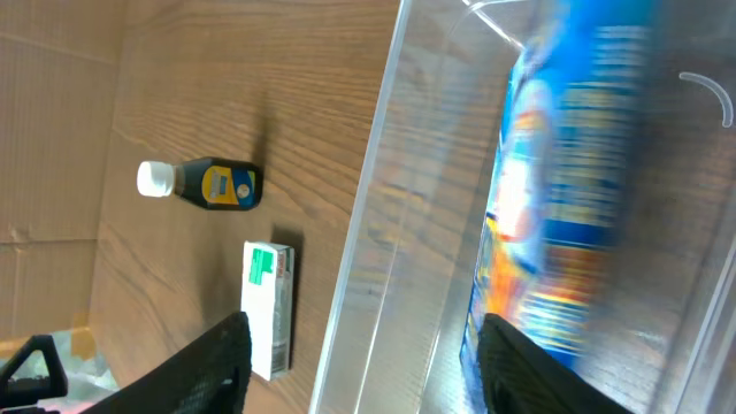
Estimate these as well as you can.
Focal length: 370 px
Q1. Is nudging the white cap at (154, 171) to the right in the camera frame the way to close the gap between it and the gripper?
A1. Yes.

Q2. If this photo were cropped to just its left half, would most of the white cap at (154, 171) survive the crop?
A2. Yes.

